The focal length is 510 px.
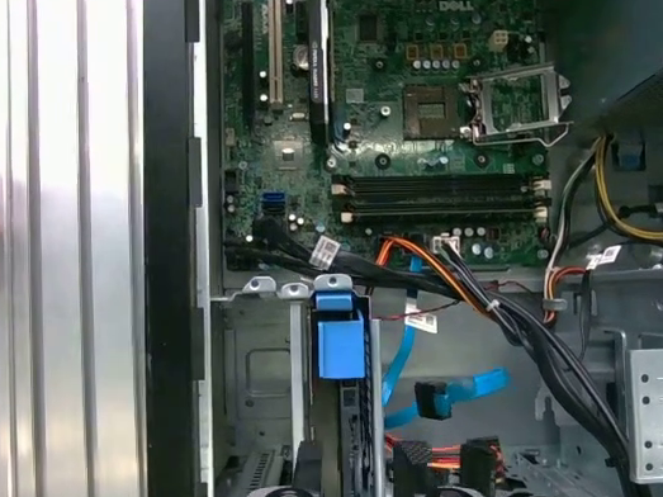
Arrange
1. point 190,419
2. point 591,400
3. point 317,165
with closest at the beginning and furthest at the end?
1. point 190,419
2. point 591,400
3. point 317,165

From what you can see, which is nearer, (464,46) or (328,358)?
(328,358)

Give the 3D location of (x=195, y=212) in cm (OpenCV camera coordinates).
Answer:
(-6.0, -1.6, 22.4)

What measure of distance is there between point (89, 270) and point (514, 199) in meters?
0.328

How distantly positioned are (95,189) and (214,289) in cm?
21.3

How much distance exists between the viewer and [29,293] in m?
0.387

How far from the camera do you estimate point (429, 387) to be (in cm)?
19.2

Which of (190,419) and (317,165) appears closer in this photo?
(190,419)

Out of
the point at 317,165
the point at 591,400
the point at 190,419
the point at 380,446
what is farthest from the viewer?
the point at 317,165

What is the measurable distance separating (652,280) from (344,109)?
235mm

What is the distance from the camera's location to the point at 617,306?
29.4cm

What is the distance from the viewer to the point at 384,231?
370 mm

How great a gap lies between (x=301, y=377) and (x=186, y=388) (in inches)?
2.03

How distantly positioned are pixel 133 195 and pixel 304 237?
0.142 meters

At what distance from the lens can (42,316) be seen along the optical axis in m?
0.385

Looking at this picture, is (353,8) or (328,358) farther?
(353,8)

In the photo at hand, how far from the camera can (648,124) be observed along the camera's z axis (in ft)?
1.152

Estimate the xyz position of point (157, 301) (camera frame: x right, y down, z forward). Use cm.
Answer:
(-7.4, 2.3, 21.4)

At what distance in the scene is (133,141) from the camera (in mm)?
400

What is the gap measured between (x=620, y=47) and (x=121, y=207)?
0.360 metres

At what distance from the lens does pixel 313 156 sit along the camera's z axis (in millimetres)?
381

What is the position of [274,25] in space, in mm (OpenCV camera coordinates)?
(-42, -165, 379)

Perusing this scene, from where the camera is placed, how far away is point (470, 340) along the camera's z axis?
1.275 ft
